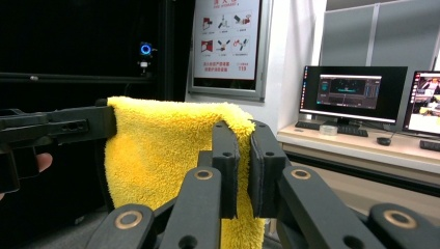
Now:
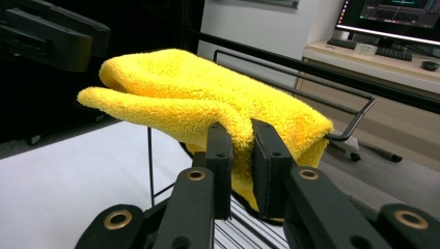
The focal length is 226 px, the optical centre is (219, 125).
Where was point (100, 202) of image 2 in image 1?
out of view
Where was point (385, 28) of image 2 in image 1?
[339, 110]
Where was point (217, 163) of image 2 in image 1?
on the gripper
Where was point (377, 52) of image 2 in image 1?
[338, 131]
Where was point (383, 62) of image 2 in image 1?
[346, 141]
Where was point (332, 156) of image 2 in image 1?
hidden
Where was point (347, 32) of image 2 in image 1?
[309, 114]
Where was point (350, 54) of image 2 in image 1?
[316, 136]
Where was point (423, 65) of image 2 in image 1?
[378, 141]
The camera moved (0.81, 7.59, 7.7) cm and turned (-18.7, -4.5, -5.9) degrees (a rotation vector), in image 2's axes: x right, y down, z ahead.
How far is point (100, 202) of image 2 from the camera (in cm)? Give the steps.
Match in image 1: out of view, so can't triangulate
Depth: about 37.7 cm
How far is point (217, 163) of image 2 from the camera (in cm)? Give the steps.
Match in image 1: it moves with the camera, so can't triangulate
Depth: about 7.3 cm
